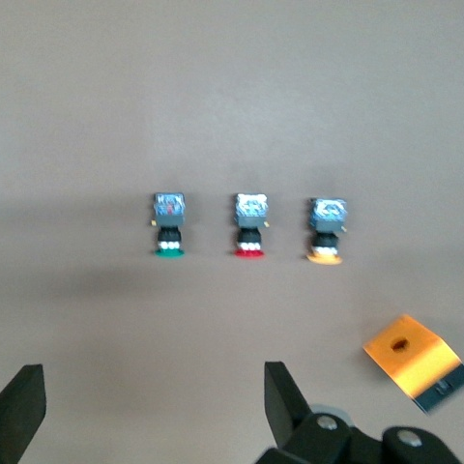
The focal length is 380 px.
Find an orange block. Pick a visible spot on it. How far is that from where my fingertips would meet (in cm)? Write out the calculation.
Where the fingertips would meet: at (154, 369), depth ≈ 16.4 cm
Orange block: at (414, 363), depth ≈ 42.0 cm
Forward = object depth - fingertip depth = 42.0 - 16.4 = 25.6 cm
Right of the fingertips ≈ 27.7 cm
Down from the fingertips ≈ 8.8 cm
Distance = sqrt(forward^2 + right^2 + down^2) = sqrt(25.6^2 + 27.7^2 + 8.8^2) = 38.7 cm
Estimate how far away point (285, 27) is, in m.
0.421
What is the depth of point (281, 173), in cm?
45.4
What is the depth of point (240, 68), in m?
0.431
